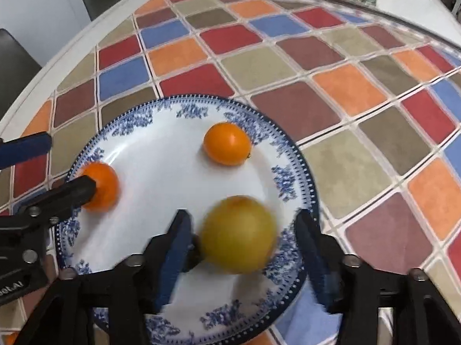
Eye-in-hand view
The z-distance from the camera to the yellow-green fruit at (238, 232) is 0.120m.
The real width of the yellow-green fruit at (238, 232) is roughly 0.043m.
